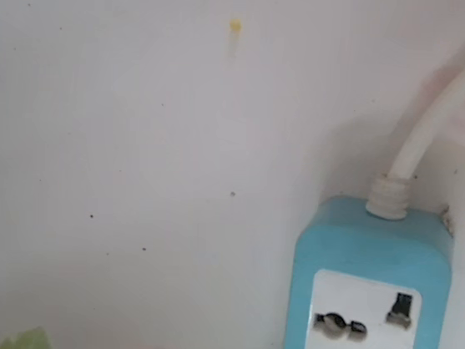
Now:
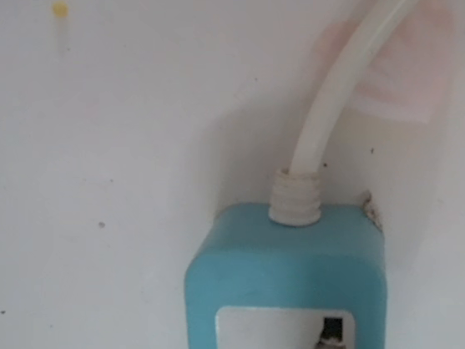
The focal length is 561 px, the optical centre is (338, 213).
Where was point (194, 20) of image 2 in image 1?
[333, 49]
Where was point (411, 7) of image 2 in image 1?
out of view
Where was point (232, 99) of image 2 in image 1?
[351, 113]
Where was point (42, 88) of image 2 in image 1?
[210, 82]
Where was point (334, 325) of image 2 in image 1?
[404, 302]
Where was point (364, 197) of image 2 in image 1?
[442, 208]
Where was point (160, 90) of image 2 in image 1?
[297, 97]
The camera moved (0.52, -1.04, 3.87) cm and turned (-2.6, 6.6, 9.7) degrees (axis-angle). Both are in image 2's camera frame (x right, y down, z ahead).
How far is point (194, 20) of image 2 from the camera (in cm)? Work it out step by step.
Match in image 1: (333, 49)
Lens distortion: small, but non-square pixels can throw off triangulation
Depth ≈ 14.7 cm
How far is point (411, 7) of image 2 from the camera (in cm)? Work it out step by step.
Match in image 1: out of view, so can't triangulate
Depth ≈ 14.0 cm
